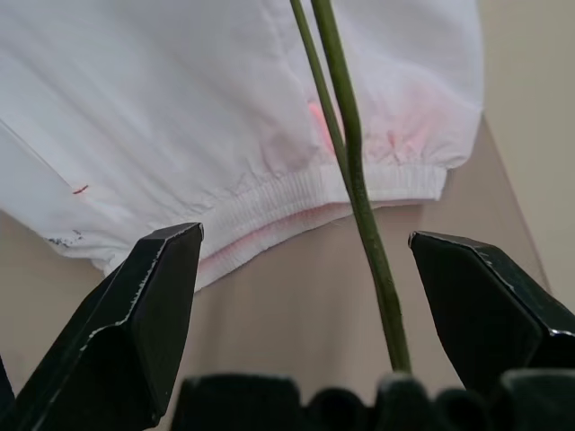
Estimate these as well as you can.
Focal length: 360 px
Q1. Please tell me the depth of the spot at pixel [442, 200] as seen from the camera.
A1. 0.282 m.

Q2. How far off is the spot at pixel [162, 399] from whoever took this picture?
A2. 0.066 m.

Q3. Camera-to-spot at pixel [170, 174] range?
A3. 0.208 m.

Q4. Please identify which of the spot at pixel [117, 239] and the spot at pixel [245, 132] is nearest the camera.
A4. The spot at pixel [117, 239].

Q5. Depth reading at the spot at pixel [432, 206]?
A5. 0.279 m.

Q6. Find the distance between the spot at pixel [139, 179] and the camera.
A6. 0.201 m.

